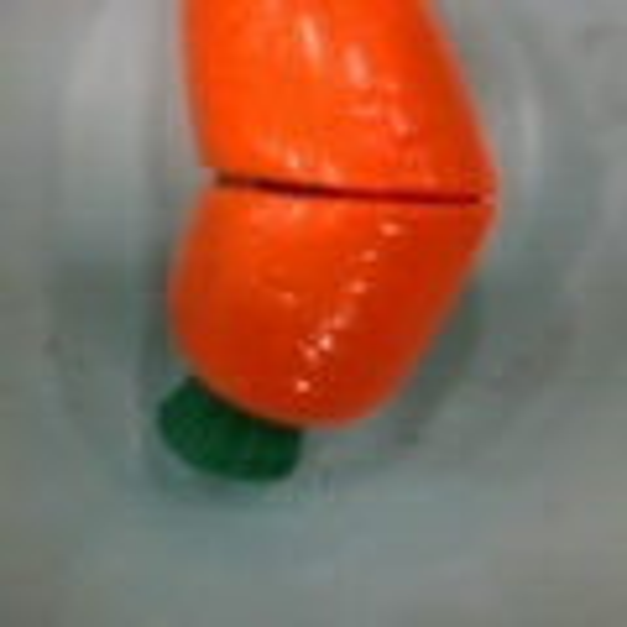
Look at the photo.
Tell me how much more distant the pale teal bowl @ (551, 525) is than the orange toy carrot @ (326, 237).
~0.025 metres
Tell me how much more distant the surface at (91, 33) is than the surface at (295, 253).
~0.029 metres
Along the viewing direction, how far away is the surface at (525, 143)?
~0.119 metres
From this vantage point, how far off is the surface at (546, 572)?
~0.105 metres
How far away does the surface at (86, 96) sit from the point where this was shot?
~0.114 metres
